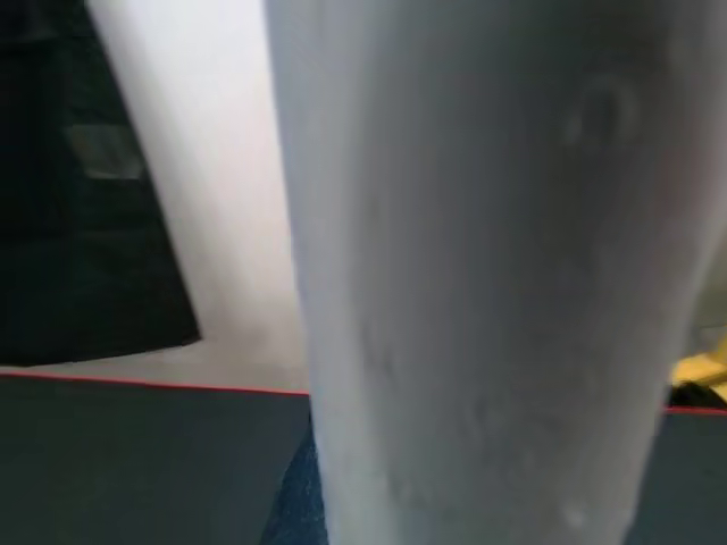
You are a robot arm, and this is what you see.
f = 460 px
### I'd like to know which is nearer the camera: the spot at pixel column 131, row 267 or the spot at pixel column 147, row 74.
Depth-wise, of the spot at pixel column 131, row 267 and the spot at pixel column 147, row 74, the nearer is the spot at pixel column 147, row 74.

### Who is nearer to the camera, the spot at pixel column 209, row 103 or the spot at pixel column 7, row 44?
Looking at the spot at pixel column 209, row 103 and the spot at pixel column 7, row 44, what sits nearer the lens is the spot at pixel column 7, row 44.

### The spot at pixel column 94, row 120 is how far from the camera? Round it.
The spot at pixel column 94, row 120 appears at a camera distance of 47 cm.

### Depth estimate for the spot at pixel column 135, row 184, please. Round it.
The camera is separated from the spot at pixel column 135, row 184 by 52 cm.

